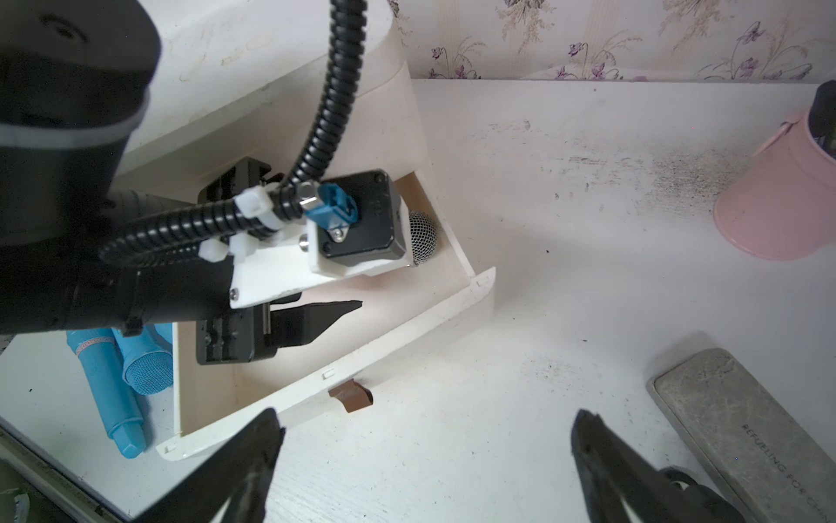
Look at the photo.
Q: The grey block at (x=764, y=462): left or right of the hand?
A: right
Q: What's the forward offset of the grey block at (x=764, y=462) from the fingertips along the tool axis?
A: 7.4 centimeters
